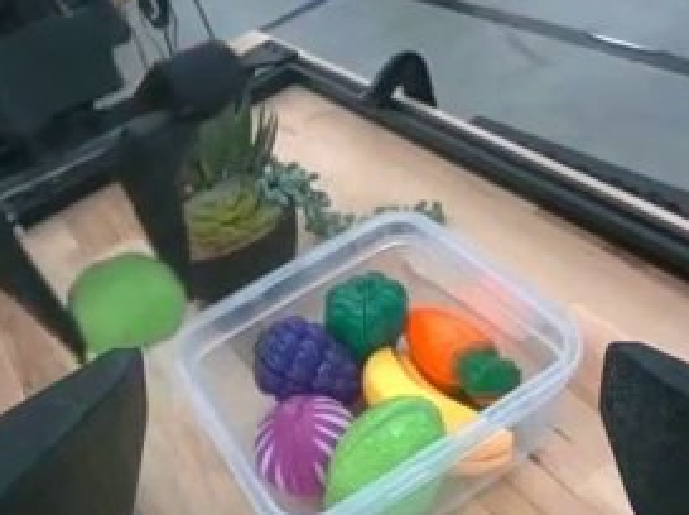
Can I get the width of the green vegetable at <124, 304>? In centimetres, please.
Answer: Approximately 4.6 centimetres.
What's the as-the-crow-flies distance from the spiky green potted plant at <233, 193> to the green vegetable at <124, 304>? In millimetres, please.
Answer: That's roughly 209 millimetres.
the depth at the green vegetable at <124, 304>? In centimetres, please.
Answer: It's 34.3 centimetres away.
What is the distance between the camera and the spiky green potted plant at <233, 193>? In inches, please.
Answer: Somewhere near 21.4 inches.
